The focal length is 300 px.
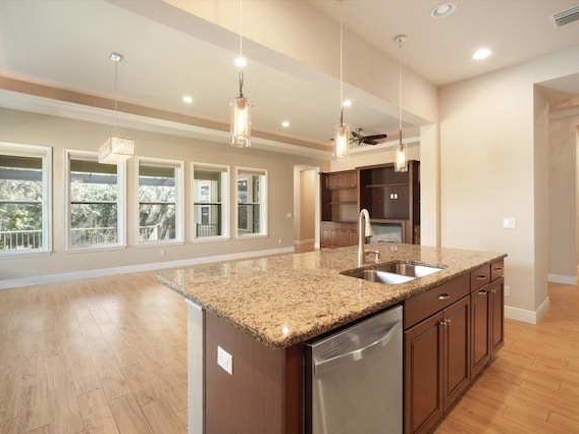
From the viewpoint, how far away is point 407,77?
11.4 feet

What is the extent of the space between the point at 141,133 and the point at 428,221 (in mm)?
5488

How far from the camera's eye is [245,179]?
7755mm

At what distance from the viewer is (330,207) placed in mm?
8397

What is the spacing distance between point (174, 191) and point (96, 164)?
1.52 meters

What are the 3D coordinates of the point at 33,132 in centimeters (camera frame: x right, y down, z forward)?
(-415, -136, 483)

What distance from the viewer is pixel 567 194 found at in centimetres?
499

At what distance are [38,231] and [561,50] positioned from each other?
7.58 meters

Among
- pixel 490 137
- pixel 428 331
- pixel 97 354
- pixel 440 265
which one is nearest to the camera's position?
pixel 428 331

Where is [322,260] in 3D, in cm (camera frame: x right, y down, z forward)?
(26, 34, 230)

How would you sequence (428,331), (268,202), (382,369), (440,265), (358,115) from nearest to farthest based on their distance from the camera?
1. (382,369)
2. (428,331)
3. (440,265)
4. (358,115)
5. (268,202)

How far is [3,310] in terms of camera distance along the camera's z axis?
12.2 ft

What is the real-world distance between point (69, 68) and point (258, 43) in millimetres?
3010

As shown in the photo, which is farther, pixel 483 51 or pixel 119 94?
pixel 119 94

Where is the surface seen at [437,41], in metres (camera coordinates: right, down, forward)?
(1.46, -1.72, 2.89)

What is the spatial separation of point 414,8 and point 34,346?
14.8 feet

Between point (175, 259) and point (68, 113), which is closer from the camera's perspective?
point (68, 113)

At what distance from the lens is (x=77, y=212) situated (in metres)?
5.38

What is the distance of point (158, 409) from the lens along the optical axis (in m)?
1.98

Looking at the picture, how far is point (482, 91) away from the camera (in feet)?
11.9

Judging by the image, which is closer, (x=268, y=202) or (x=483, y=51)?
(x=483, y=51)

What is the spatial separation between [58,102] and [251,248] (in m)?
4.79

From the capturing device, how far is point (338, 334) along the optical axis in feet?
3.65
